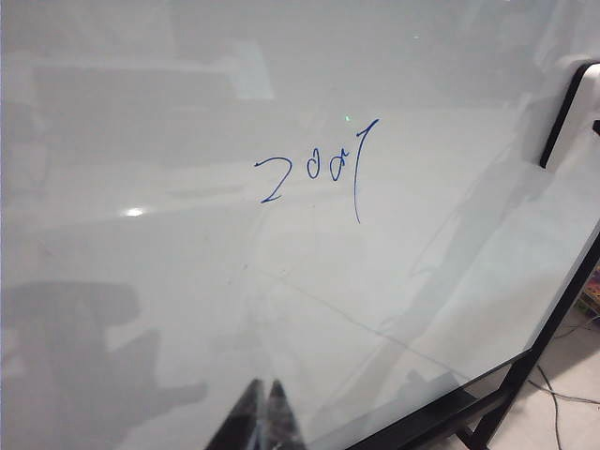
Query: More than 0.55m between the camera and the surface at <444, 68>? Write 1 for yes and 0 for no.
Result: 0
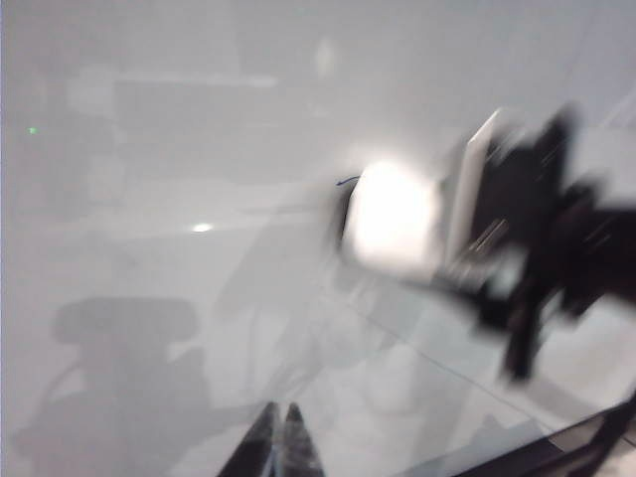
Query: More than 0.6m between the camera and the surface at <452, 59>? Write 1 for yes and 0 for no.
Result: 0
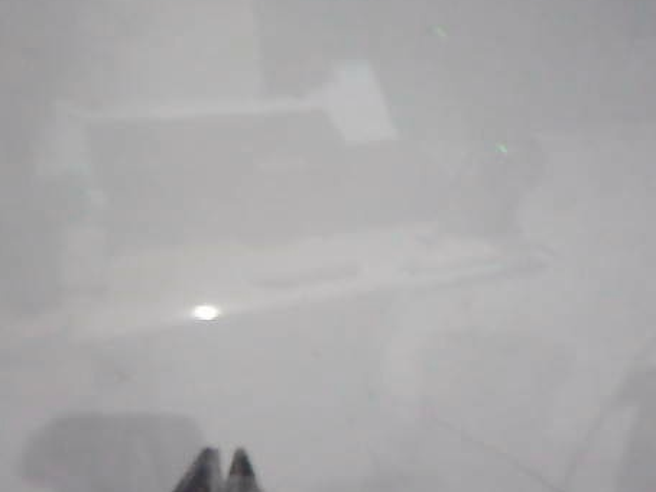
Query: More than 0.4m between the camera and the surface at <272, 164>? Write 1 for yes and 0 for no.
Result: 0
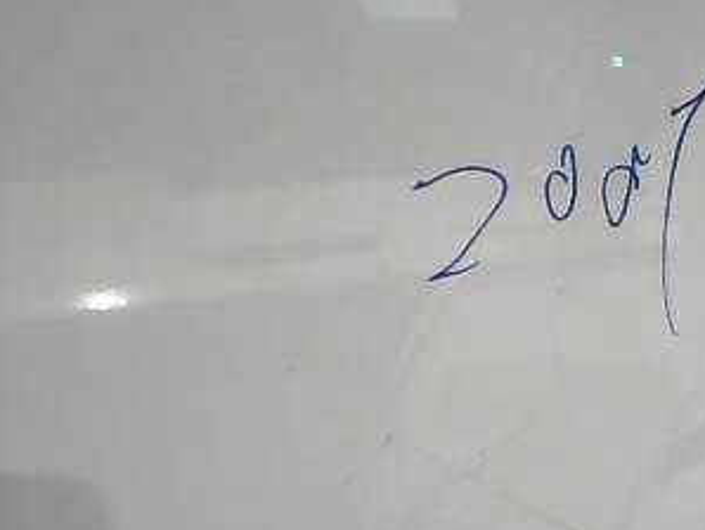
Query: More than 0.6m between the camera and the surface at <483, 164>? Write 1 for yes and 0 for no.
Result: 0
